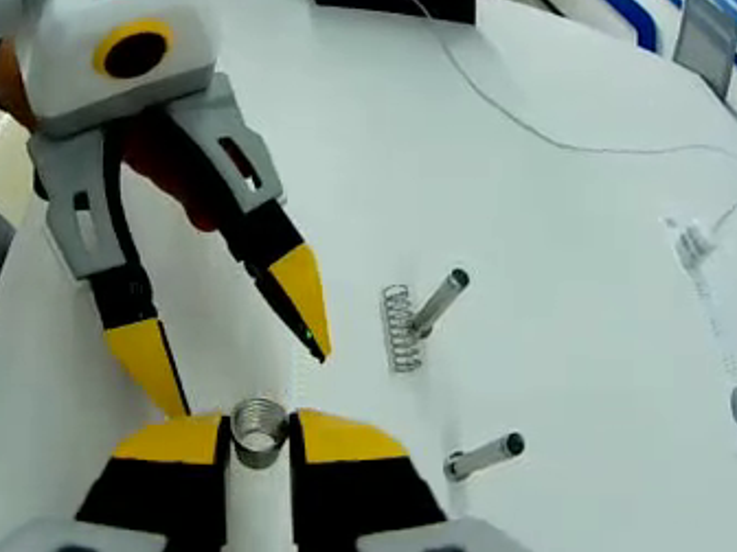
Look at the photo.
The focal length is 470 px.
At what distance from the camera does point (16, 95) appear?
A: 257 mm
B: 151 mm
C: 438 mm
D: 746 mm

B: 151 mm

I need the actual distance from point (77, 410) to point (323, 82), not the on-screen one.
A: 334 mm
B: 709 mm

A: 334 mm

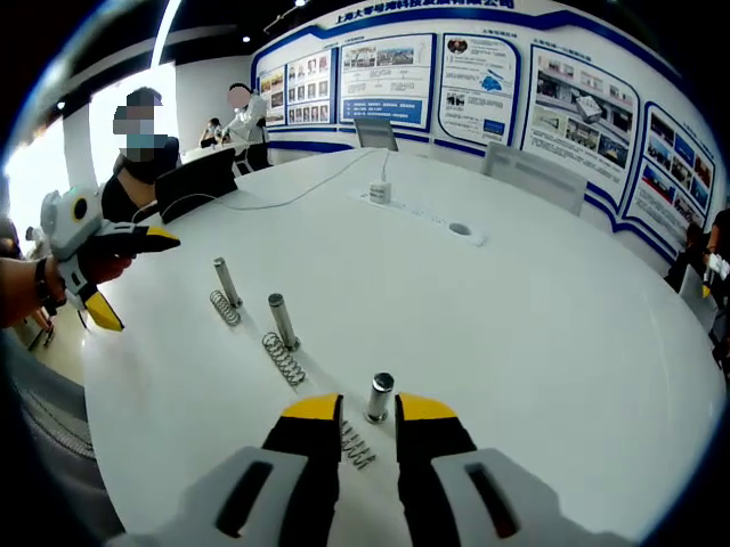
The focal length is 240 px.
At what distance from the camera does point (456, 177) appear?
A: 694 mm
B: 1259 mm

A: 694 mm

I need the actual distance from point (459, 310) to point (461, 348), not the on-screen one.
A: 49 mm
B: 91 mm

A: 49 mm

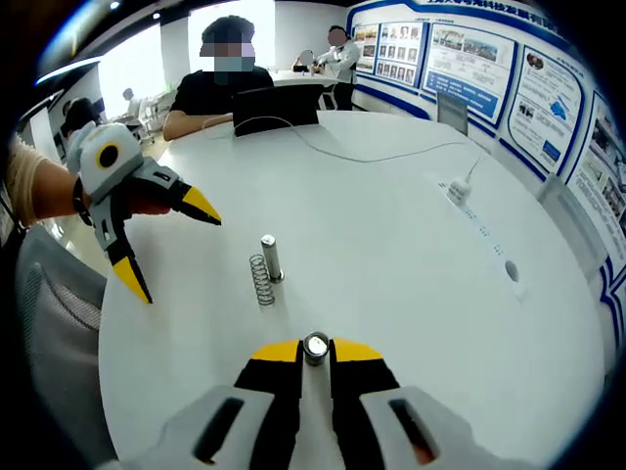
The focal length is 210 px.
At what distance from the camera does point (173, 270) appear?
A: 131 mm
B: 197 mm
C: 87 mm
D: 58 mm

B: 197 mm

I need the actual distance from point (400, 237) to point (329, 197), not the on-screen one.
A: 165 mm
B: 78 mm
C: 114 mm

C: 114 mm

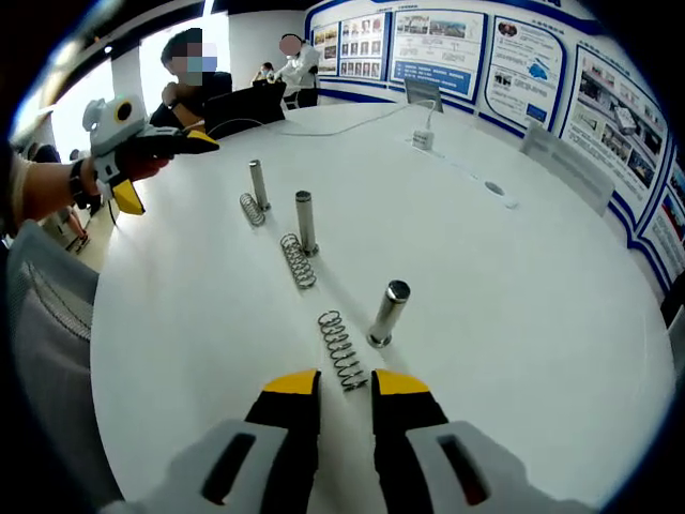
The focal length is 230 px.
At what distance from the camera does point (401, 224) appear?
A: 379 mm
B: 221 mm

B: 221 mm

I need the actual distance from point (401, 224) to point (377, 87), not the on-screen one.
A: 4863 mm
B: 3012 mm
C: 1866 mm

B: 3012 mm

